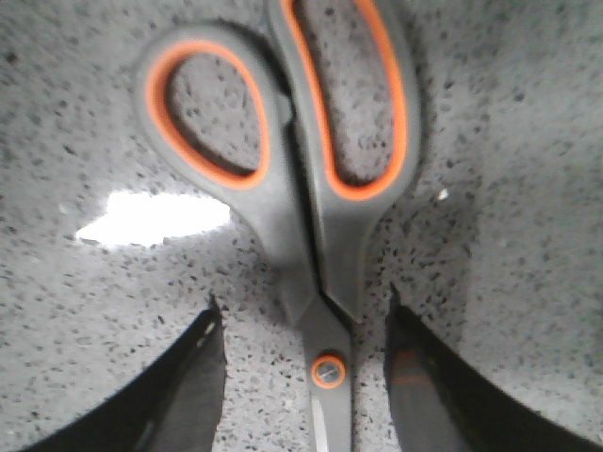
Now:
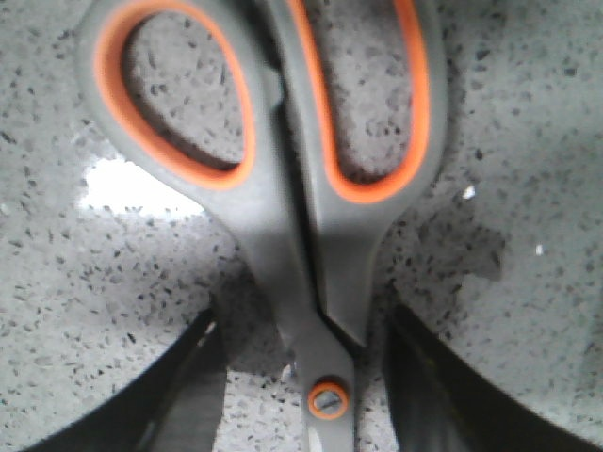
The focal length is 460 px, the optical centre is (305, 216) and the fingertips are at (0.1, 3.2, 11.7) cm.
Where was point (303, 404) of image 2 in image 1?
[307, 375]
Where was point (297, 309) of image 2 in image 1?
[302, 291]
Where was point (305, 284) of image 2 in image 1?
[309, 270]
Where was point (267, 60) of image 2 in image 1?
[280, 89]
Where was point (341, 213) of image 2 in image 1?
[338, 208]
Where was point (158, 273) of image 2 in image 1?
[186, 263]
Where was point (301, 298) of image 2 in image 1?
[305, 282]
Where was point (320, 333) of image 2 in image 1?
[322, 312]
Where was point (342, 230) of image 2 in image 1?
[339, 223]
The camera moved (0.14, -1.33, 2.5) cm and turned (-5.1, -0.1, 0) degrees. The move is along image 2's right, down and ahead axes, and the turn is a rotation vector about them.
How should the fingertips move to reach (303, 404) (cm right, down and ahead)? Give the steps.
In image 1: (307, 375)
Lens distortion: small
Corrected for the turn = (307, 375) rotated by (5.1, 0.1, 0) degrees = (308, 330)
Disparity in y = 330 - 404 = -74 px
Pixels from centre = 330 - 216 = 114 px
Depth = (focal length * move down - pixels from centre * move ahead) / disparity = (460 * (-1.33) - 114 * 2.5) / (-74) = (-611.8 - 285) / (-74) = -896.8 / (-74) = 12.1 cm
Right of the camera = (x - centre x) * depth / focal length = (303 - 305) * 12.1 / 460 = -0.1 cm
Down from the camera = (y - centre y) * depth / focal length = (404 - 216) * 12.1 / 460 = 4.9 cm
From the fingertips = (right, down, depth) - fingertips = (-0.1, 4.9, 12.1) - (0.1, 3.2, 11.7) = (-0.2, 1.7, 0.4) cm
Between the fingers? maybe
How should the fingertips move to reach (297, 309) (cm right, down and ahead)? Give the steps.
In image 1: (302, 291)
Lens distortion: small
Corrected for the turn = (302, 291) rotated by (5.1, 0.1, 0) degrees = (303, 249)
Disparity in y = 249 - 309 = -60 px
Pixels from centre = 249 - 216 = 33 px
Depth = (focal length * move down - pixels from centre * move ahead) / disparity = (460 * (-1.33) - 33 * 2.5) / (-60) = (-611.8 - 82.5) / (-60) = -694.3 / (-60) = 11.6 cm
Right of the camera = (x - centre x) * depth / focal length = (297 - 305) * 11.6 / 460 = -0.2 cm
Down from the camera = (y - centre y) * depth / focal length = (309 - 216) * 11.6 / 460 = 2.3 cm
From the fingertips = (right, down, depth) - fingertips = (-0.2, 2.3, 11.6) - (0.1, 3.2, 11.7) = (-0.3, -0.9, -0.1) cm
Between the fingers? yes
